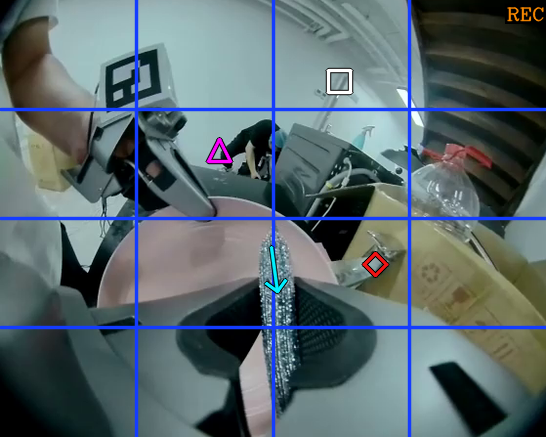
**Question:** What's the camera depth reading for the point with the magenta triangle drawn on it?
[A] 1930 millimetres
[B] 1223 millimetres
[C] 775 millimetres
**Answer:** A

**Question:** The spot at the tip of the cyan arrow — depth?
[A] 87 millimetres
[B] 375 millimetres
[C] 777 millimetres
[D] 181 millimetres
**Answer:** A

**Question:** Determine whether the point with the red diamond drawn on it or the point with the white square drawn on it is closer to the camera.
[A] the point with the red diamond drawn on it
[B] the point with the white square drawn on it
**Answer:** A

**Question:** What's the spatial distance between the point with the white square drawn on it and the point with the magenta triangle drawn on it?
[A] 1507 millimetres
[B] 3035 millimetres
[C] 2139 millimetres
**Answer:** C

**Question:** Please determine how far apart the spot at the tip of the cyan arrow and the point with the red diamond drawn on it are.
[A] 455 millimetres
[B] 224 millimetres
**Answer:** B

